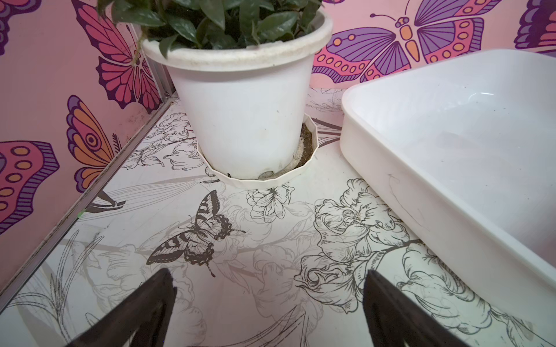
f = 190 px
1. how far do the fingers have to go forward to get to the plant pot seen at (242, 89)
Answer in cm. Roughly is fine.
Close to 9 cm.
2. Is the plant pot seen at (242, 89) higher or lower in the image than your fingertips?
In the image, the plant pot seen at (242, 89) appears higher than the fingertips.
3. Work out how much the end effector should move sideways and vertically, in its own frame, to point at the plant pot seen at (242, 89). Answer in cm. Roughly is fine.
You'd move 2 cm to the left and 7 cm up.
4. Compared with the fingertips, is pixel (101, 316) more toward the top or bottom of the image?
Pixel (101, 316) is closer to the bottom edge than the fingertips.
